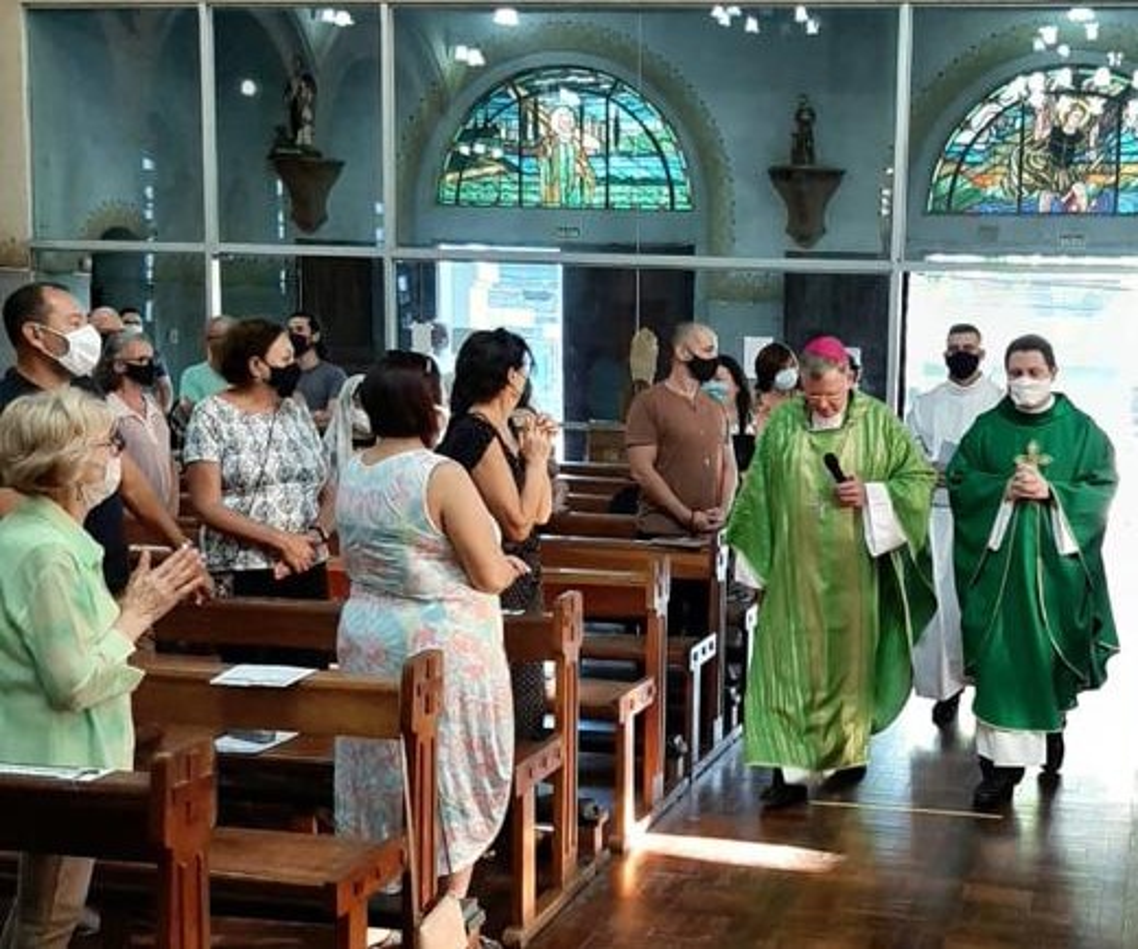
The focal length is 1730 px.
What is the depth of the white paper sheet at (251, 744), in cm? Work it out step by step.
Endpoints: (216, 738), (294, 738)
Real span: about 18.7 cm
Apparent span = 294 - 216 = 78 px
Distance from the camera = focal length * real span / apparent span = 1730 * 18.7 / 78 = 414.8 cm
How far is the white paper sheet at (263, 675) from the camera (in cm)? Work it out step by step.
Endpoints: (215, 675), (308, 677)
Real span: about 17.8 cm
Apparent span = sqrt((308 - 215)^2 + (677 - 675)^2) = 93 px
Distance from the camera = focal length * real span / apparent span = 1730 * 17.8 / 93 = 331.1 cm
